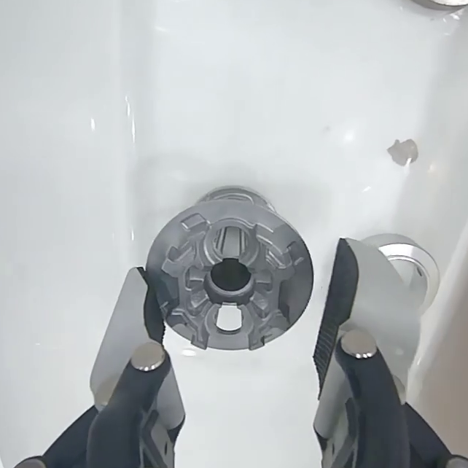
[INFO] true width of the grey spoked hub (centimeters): 5
